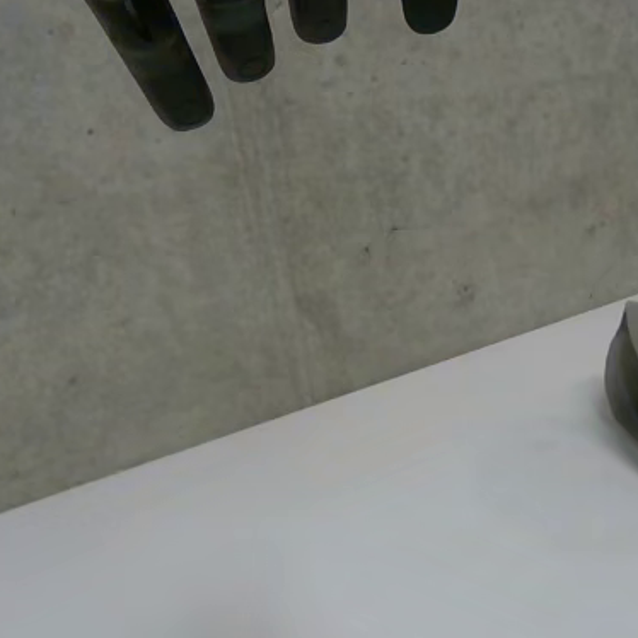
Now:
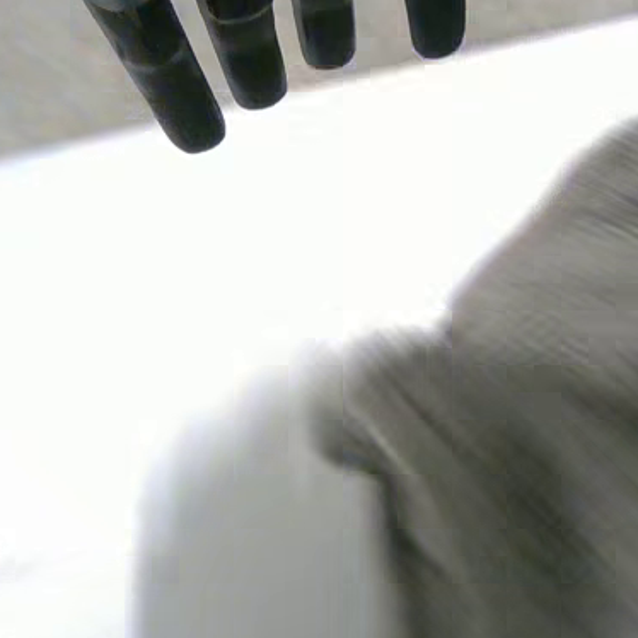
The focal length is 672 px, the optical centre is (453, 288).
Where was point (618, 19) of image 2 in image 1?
[524, 332]
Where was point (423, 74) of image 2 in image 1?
[338, 418]
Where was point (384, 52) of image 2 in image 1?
[297, 391]
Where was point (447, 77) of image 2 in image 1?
[363, 427]
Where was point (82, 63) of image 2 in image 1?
out of view
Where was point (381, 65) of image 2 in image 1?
[294, 405]
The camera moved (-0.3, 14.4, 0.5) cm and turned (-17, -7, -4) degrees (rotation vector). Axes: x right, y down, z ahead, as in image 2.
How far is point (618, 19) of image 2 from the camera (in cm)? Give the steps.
Same point in image 1: (524, 332)
Lens distortion: small
Corrected for the turn = (524, 332) rotated by (17, 7, 4) degrees = (616, 137)
Disparity in y = 137 − 19 = 118 px
Pixels from centre = 137 − 288 = -151 px
Depth = (focal length × move down − pixels from centre × move ahead) ÷ disparity = (672 × 14.4 − (-151) × 0.5) ÷ 118 = (9676.8 − (-75.5)) ÷ 118 = 9752.3 ÷ 118 = 82.6 cm
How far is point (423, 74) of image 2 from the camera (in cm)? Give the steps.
Same point in image 1: (338, 418)
Lens distortion: small
Corrected for the turn = (338, 418) rotated by (17, 7, 4) degrees = (421, 211)
Disparity in y = 211 − 74 = 137 px
Pixels from centre = 211 − 288 = -77 px
Depth = (focal length × move down − pixels from centre × move ahead) ÷ disparity = (672 × 14.4 − (-77) × 0.5) ÷ 137 = (9676.8 − (-38.5)) ÷ 137 = 9715.3 ÷ 137 = 70.9 cm
